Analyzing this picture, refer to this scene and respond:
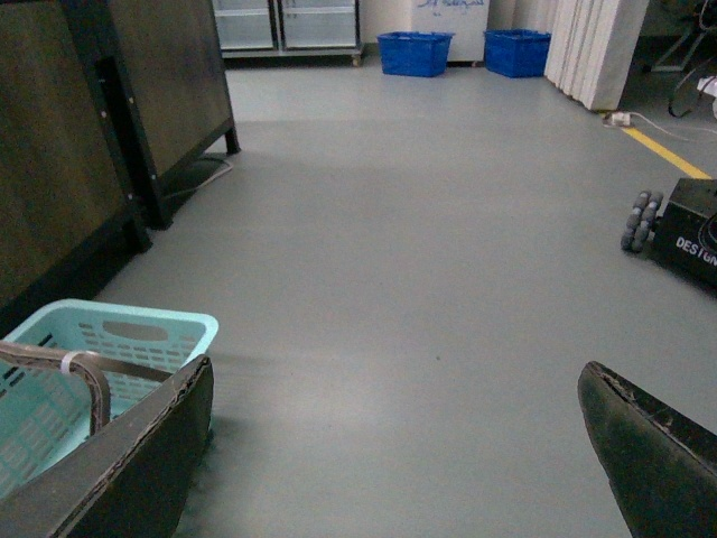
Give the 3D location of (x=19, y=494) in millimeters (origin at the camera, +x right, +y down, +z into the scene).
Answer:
(-47, 30, 61)

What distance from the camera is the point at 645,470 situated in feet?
0.258

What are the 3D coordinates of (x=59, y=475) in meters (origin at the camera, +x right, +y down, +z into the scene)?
(-0.043, 0.029, 0.064)

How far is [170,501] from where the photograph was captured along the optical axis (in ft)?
0.268

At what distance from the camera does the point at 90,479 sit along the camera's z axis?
63 mm

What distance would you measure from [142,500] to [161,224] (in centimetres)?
127.9

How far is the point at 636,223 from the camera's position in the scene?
43.12 inches

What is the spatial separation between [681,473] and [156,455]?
8.6 cm

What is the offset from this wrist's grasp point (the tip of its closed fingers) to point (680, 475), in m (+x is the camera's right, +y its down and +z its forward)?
(0.044, 0.010, -0.029)

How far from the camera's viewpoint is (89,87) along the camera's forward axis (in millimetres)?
954

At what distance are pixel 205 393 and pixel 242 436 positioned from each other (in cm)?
64.3

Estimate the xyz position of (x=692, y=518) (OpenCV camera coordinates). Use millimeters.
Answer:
(53, 38, 70)

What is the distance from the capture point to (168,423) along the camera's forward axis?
78 millimetres

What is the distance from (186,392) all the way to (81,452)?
1.9 cm

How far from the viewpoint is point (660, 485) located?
7.6 centimetres

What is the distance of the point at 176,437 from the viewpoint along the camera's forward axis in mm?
81

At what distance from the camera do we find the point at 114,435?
0.072m

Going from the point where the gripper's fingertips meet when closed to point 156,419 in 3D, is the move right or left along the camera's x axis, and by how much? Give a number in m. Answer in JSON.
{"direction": "left", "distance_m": 0.042}

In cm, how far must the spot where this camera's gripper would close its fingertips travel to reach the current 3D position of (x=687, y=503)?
5.5
